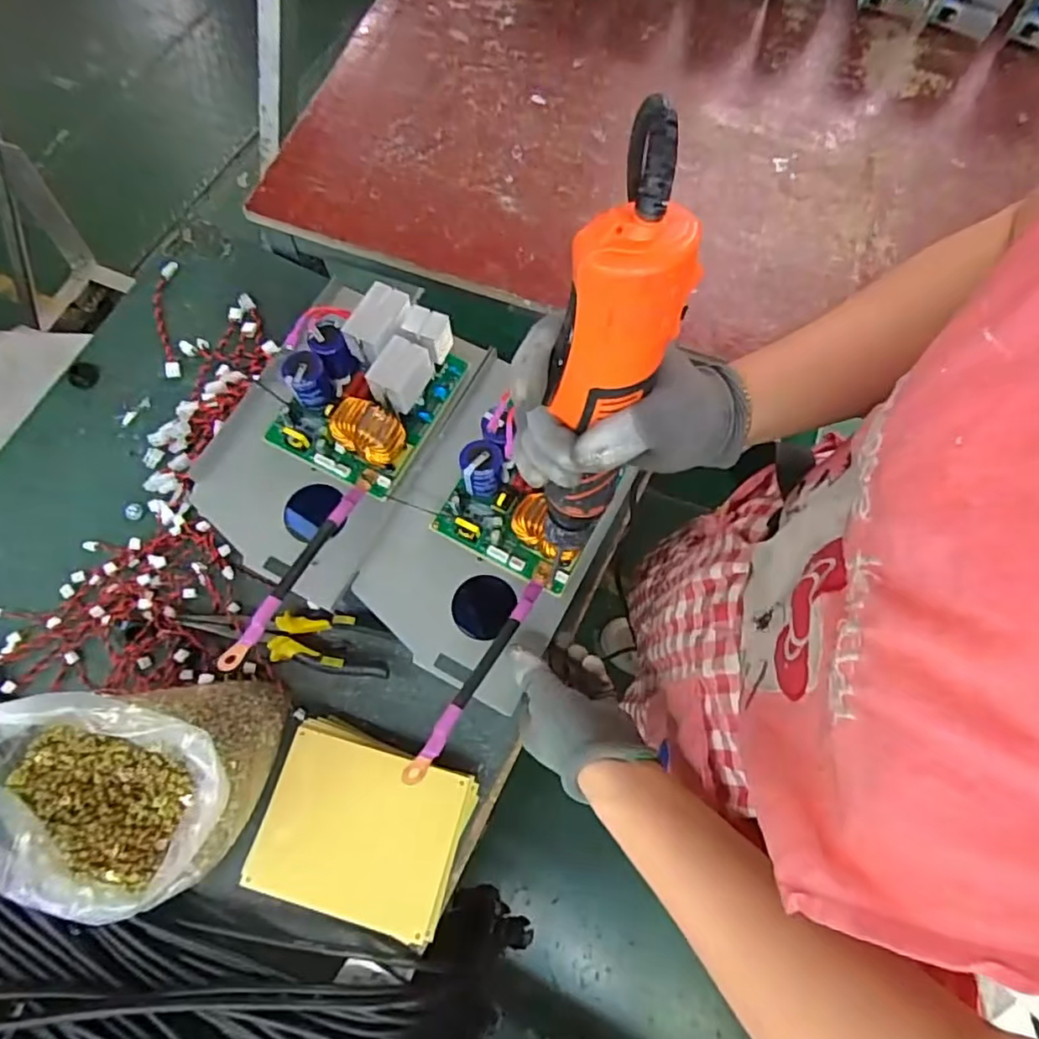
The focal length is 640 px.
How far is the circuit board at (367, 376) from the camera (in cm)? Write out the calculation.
Edge pixels: (410, 298), (314, 468)
Physical size across the view ≈ 16.5 cm
Size in the image = sqrt((410 - 314)^2 + (468 - 298)^2) = 195 px
Distance from the camera = focal length * physical size / size in the image = 640 * 16.5 / 195 = 54.2 cm
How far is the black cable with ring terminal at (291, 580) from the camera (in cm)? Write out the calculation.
Edge pixels: (374, 471), (222, 671)
Physical size across the view ≈ 19.7 cm
Size in the image = sqrt((374 - 222)^2 + (671 - 471)^2) = 251 px
Distance from the camera = focal length * physical size / size in the image = 640 * 19.7 / 251 = 50.2 cm
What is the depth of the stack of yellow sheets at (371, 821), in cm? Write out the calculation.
Edge pixels: (269, 799), (453, 869)
Physical size across the view ≈ 16.2 cm
Size in the image = sqrt((453 - 269)^2 + (869 - 799)^2) = 197 px
Distance from the camera = focal length * physical size / size in the image = 640 * 16.2 / 197 = 52.6 cm
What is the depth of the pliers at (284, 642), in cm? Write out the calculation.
Edge pixels: (195, 630), (382, 657)
Physical size across the view ≈ 17.2 cm
Size in the image = sqrt((382 - 195)^2 + (657 - 630)^2) = 189 px
Distance from the camera = focal length * physical size / size in the image = 640 * 17.2 / 189 = 58.2 cm
